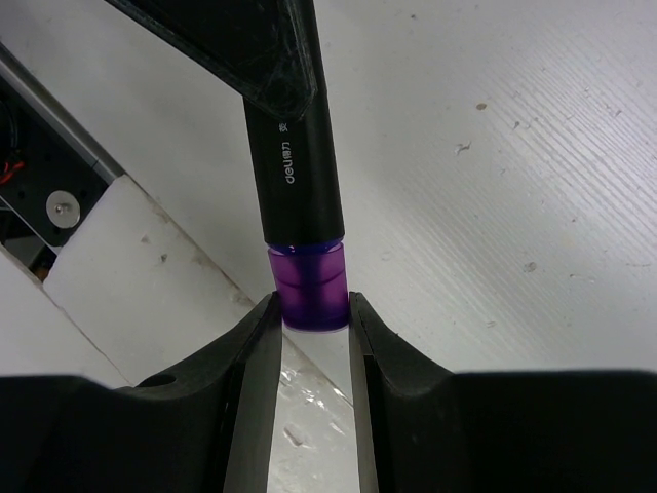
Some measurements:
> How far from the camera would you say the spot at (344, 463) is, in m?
0.313 m
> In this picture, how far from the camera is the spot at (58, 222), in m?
0.318 m
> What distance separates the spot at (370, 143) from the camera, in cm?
27.0 cm
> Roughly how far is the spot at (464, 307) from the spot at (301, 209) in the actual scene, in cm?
18.9 cm
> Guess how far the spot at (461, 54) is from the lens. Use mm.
251 mm
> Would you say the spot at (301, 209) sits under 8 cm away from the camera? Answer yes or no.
no
